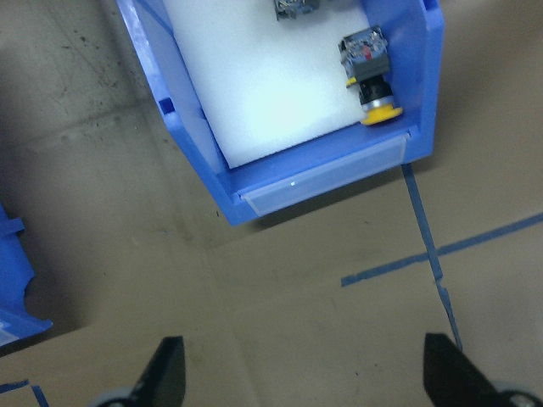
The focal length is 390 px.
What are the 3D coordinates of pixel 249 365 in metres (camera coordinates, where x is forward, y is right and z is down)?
(0.445, -0.029, 0.185)

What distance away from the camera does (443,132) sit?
405 mm

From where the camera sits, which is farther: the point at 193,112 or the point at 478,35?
the point at 478,35

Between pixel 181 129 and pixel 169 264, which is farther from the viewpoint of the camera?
pixel 169 264

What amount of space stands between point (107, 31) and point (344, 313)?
1.264 feet

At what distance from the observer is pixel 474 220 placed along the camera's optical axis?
0.419 meters

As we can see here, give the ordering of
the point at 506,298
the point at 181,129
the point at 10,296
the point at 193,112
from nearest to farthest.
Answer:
the point at 181,129
the point at 193,112
the point at 10,296
the point at 506,298

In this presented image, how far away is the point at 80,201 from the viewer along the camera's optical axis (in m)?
0.418

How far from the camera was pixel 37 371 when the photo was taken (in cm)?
44.8

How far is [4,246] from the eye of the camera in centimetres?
39.7

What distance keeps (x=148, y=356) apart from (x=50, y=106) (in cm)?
29.1

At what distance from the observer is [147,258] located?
0.427 metres

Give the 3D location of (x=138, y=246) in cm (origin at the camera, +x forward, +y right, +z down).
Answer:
(42.5, -14.8, 4.7)

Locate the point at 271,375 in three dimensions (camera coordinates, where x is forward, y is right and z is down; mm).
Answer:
(447, -4, 197)

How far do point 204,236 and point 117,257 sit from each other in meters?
0.099

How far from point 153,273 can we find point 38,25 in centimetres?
27.9

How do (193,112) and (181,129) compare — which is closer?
(181,129)

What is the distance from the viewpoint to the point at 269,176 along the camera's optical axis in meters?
0.359

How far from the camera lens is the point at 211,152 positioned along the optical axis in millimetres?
342

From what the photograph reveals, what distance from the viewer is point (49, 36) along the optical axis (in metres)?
0.394

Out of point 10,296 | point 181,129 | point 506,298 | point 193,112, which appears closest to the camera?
point 181,129

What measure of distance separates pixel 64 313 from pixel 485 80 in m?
0.515

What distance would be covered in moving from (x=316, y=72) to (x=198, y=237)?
211mm
